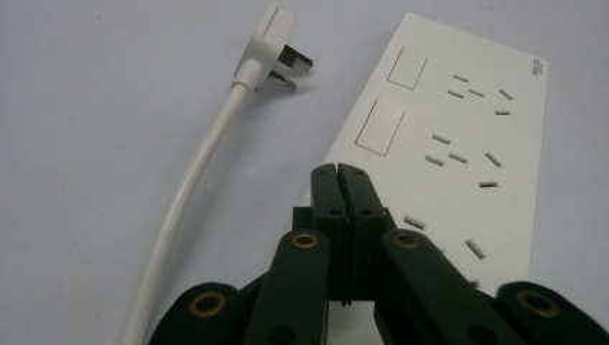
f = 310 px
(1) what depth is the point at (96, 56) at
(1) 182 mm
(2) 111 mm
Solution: 1
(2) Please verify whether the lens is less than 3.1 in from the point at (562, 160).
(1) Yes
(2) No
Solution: 2
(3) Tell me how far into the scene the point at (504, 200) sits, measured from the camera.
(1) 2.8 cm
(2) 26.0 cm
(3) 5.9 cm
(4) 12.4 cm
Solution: 4
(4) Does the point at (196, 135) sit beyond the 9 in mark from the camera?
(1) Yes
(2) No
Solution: 2
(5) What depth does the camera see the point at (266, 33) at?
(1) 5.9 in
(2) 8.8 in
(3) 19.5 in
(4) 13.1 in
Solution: 1
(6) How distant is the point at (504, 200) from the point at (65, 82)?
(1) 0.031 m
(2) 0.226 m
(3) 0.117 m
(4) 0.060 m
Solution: 2
